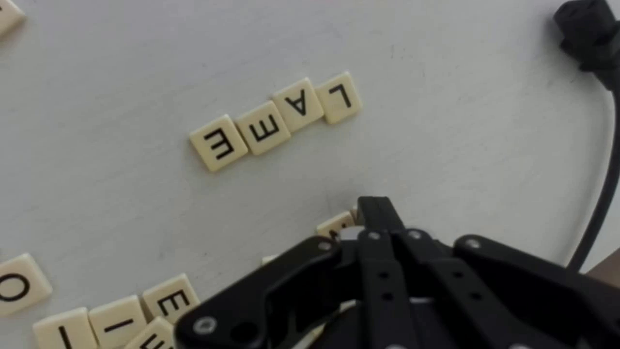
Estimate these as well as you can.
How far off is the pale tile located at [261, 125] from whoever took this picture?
15.5 cm
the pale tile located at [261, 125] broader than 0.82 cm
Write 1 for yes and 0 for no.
1
